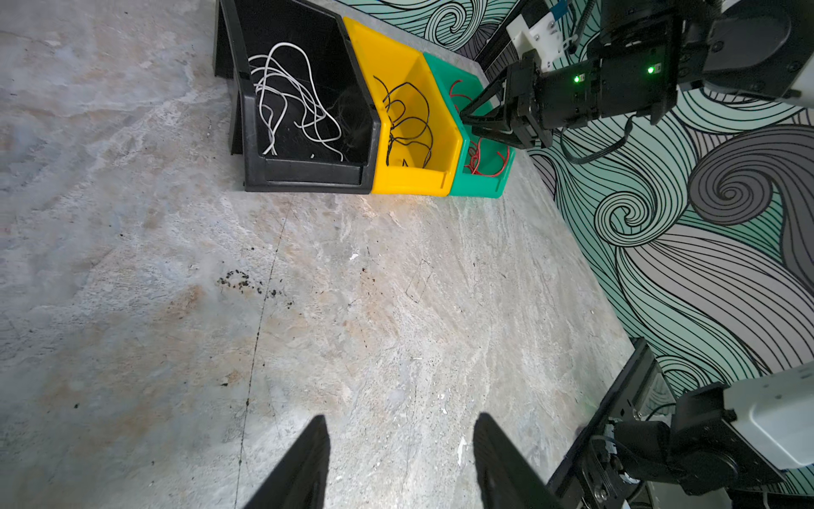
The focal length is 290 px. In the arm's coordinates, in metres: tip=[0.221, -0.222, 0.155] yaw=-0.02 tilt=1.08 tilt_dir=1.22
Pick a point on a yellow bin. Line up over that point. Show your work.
Yellow bin: at (391, 62)
Going straight down, the gripper lands at: (289, 434)
Error right in the picture ≈ 0.045 m
Error up in the picture ≈ 0.397 m
Picture right, in the arm's axes = (cos(yaw), sin(yaw)) = (cos(-0.02), sin(-0.02)) = (1.000, -0.020)
Picture up, in the arm's axes = (-sin(yaw), cos(yaw)) = (0.020, 1.000)
Move = error right × picture right + error up × picture up = 0.045 × (1.000, -0.020) + 0.397 × (0.020, 1.000) = (0.053, 0.396) m
Target = tip + move = (0.221, -0.222) + (0.053, 0.396) = (0.274, 0.174) m
Length of the move = √(0.053² + 0.396²) = 0.400 m
Lined up before moving (within 0.02 m)? 0.400 ≥ 0.02, so no
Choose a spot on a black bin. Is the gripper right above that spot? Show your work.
Black bin: at (255, 23)
Going straight down, the gripper lands at: (289, 434)
Error right in the picture ≈ -0.104 m
Error up in the picture ≈ 0.333 m
Picture right, in the arm's axes = (cos(yaw), sin(yaw)) = (cos(-0.02), sin(-0.02)) = (1.000, -0.020)
Picture up, in the arm's axes = (-sin(yaw), cos(yaw)) = (0.020, 1.000)
Move = error right × picture right + error up × picture up = -0.104 × (1.000, -0.020) + 0.333 × (0.020, 1.000) = (-0.097, 0.335) m
Target = tip + move = (0.221, -0.222) + (-0.097, 0.335) = (0.124, 0.113) m
Length of the move = √((-0.097)² + 0.335²) = 0.349 m
Lined up (within 0.02 m)? 0.349 ≥ 0.02, so no
